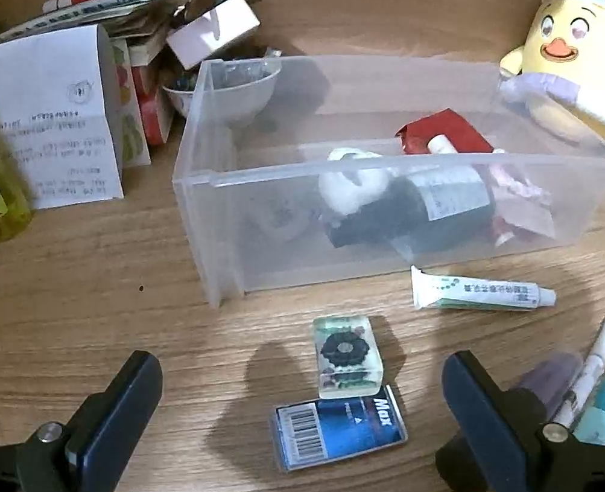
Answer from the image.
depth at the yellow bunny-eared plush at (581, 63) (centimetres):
25.5
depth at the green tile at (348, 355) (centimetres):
14.4
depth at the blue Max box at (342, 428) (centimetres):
13.2
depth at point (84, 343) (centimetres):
16.6
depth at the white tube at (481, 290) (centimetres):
17.4
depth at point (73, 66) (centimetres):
18.2
